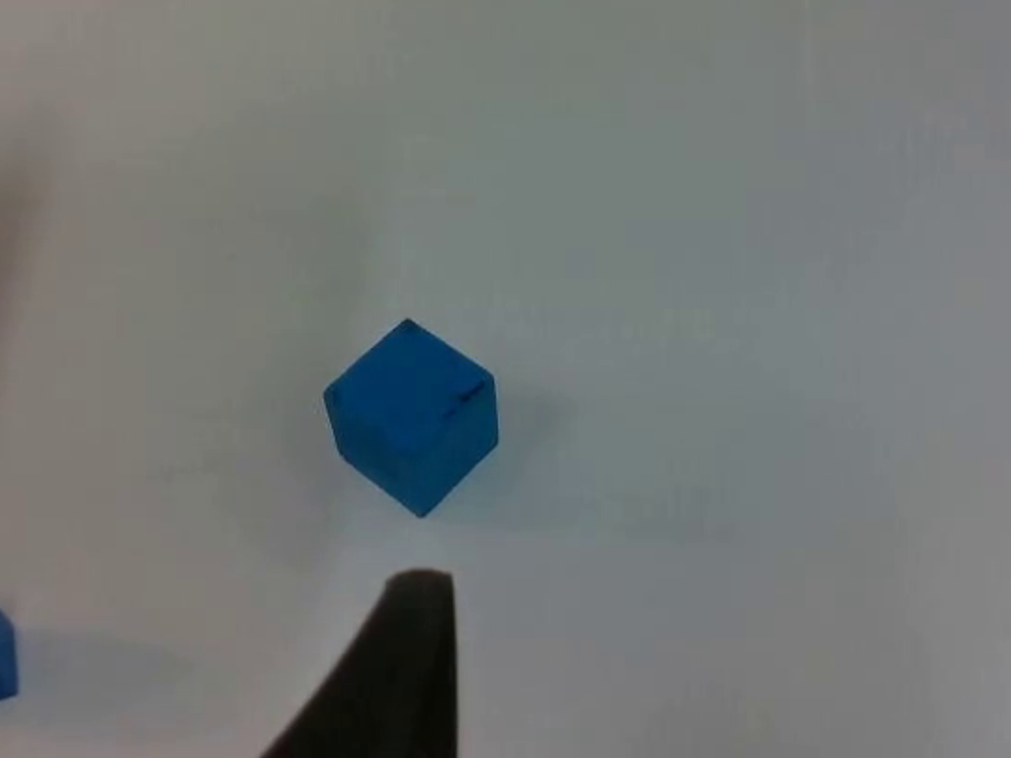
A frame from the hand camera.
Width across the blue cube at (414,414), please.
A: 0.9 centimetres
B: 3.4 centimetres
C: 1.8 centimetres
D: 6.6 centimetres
D
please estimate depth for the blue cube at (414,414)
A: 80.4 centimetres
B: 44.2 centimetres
B
